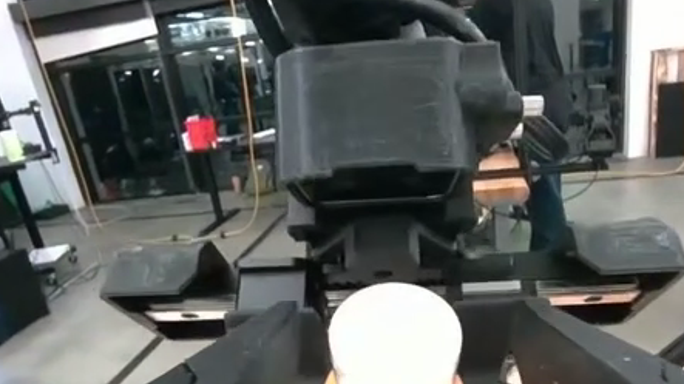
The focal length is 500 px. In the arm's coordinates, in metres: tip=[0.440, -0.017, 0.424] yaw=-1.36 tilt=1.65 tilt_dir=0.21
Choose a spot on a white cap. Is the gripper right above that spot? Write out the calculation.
White cap: at (397, 340)
Going straight down, the gripper lands at: (413, 324)
Offset right in the image ~ -0.004 m
Offset up in the image ~ -0.013 m
Image right, in the arm's axes = (cos(yaw), sin(yaw)) = (cos(-1.36), sin(-1.36)) = (0.209, -0.978)
Image up, in the arm's axes = (-sin(yaw), cos(yaw)) = (0.978, 0.209)
Move = offset right * image right + offset up * image up = -0.004 * (0.209, -0.978) + (-0.013) * (0.978, 0.209) = (-0.014, 0.001) m
Goal = tip + move = (0.440, -0.017) + (-0.014, 0.001) = (0.426, -0.016) m
Distance to move = sqrt((-0.014)**2 + 0.001**2) = 0.014 m
Lined up (within 0.02 m)? 0.014 < 0.02, so yes
